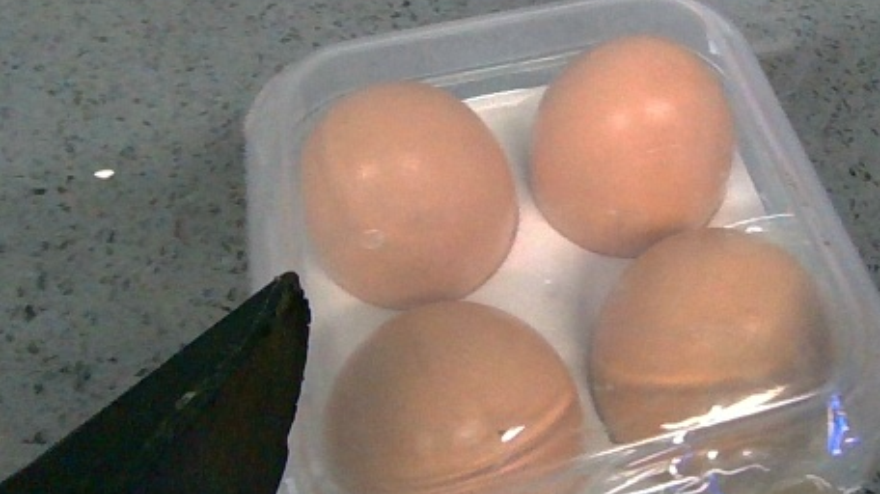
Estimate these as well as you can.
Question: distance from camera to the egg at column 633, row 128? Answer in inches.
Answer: It's 6 in away.

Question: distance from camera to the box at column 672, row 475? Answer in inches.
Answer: It's 5 in away.

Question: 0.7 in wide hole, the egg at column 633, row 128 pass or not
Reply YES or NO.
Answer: NO

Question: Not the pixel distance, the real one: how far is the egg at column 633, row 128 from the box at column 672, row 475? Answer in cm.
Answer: Estimated: 6 cm.

